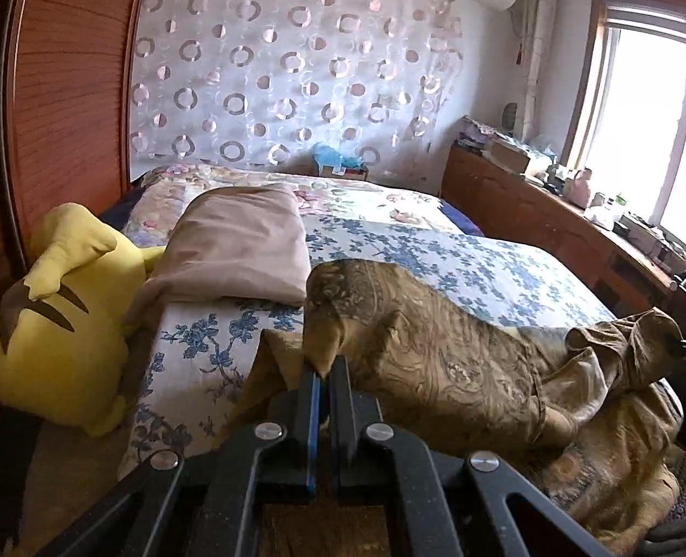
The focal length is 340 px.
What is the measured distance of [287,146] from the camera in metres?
1.919

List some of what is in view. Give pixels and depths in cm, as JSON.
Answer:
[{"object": "brown-gold patterned garment", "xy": [447, 348], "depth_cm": 16.0}, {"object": "wooden cabinet", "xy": [551, 212], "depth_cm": 146.6}, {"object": "folded beige cloth", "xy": [238, 251], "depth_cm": 30.5}, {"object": "yellow plush toy", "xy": [55, 315], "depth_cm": 30.1}]

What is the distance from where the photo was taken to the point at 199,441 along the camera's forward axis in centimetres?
16.7

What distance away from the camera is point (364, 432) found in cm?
7.7

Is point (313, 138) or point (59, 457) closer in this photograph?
point (59, 457)

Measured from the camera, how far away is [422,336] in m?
0.154

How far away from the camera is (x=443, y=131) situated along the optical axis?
211.5 centimetres

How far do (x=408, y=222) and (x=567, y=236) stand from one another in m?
0.865

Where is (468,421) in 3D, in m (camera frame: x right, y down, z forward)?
(0.059, 0.066, 0.140)

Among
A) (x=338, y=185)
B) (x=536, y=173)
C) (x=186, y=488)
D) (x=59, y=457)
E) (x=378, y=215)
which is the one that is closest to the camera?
(x=186, y=488)

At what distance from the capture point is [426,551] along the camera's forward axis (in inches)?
1.64

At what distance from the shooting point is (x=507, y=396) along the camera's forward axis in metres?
0.162

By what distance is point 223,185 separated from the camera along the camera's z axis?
1141mm

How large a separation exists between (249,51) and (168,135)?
2.211ft

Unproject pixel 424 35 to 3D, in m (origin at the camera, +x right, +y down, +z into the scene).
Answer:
(0.537, -1.539, 1.689)

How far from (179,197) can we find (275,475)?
1050 millimetres

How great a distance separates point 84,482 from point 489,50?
2.782m

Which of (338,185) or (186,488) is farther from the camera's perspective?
(338,185)
